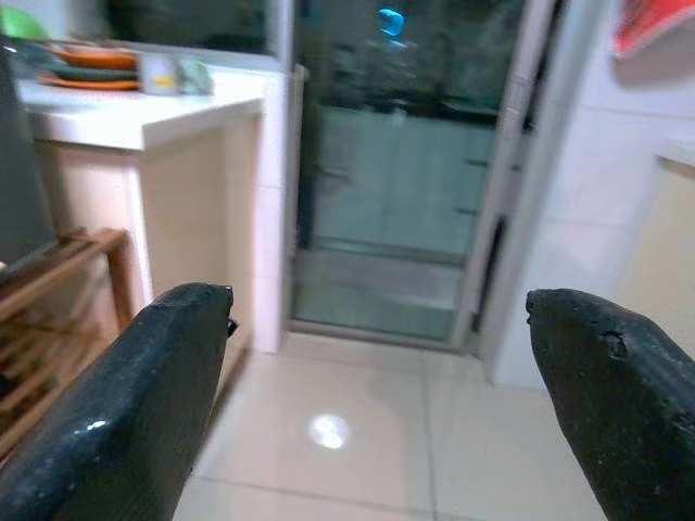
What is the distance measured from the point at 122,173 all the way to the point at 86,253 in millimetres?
135

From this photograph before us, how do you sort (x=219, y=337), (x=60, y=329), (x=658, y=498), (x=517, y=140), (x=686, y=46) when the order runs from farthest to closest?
(x=517, y=140) > (x=686, y=46) > (x=60, y=329) > (x=219, y=337) > (x=658, y=498)

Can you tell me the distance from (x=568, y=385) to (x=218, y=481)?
1.000m

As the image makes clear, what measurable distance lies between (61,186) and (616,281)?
1.170m

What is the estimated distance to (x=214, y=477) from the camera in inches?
36.48

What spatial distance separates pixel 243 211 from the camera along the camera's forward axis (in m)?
1.055

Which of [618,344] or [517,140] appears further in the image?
[517,140]

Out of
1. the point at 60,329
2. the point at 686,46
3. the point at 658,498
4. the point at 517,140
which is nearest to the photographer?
the point at 658,498

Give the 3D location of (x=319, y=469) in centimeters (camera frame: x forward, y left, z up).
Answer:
(96.8, 6.2, -47.7)

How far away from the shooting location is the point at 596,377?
0.075 meters

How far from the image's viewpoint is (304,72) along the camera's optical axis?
43.47 inches

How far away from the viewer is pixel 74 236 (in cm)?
63.9

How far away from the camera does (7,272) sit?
19.99 inches

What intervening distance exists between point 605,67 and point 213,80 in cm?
85.5

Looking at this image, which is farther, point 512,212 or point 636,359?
point 512,212

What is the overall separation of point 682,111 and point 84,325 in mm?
1197

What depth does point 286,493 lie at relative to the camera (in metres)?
0.911

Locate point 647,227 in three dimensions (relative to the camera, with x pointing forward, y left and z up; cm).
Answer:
(97.6, -67.7, 6.4)

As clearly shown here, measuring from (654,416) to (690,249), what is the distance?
1.003 m

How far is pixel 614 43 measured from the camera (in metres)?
0.885

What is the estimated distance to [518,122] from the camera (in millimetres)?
1093

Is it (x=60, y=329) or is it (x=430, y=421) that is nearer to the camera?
(x=60, y=329)

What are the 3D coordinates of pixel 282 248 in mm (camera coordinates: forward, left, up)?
(1182, 176, 21)
